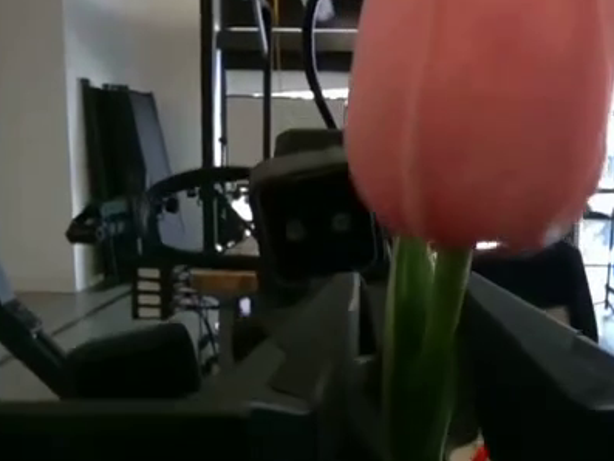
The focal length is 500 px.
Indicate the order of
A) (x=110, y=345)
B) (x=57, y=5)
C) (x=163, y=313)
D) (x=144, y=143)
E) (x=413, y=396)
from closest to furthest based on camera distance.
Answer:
(x=413, y=396) → (x=110, y=345) → (x=163, y=313) → (x=57, y=5) → (x=144, y=143)

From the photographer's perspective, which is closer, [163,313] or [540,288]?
[540,288]

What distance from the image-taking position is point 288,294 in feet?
0.649

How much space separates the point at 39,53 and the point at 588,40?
4.534m

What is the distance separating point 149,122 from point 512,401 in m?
4.778

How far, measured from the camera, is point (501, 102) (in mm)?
62

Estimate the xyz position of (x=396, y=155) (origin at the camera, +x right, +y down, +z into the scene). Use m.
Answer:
(0.013, -0.011, 0.071)

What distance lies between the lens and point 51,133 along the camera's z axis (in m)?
4.030

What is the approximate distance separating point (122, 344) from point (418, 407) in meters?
0.114

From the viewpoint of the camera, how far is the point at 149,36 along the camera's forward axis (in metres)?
4.633

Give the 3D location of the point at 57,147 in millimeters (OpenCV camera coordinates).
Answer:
(-1873, -636, 4049)

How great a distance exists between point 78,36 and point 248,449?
15.296 ft

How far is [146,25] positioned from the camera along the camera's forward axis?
182.05 inches

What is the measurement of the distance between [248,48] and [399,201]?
4494 millimetres

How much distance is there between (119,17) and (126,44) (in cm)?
22.4

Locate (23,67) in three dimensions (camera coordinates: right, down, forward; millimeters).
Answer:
(-2070, -1211, 3930)

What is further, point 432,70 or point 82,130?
point 82,130

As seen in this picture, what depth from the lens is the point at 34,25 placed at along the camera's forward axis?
3.883m

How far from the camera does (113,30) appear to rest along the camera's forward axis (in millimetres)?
4472

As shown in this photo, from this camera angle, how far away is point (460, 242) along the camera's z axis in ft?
0.242

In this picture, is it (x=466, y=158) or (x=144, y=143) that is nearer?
(x=466, y=158)

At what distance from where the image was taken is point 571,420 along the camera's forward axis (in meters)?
0.058

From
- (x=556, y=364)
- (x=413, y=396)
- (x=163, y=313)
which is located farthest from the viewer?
(x=163, y=313)
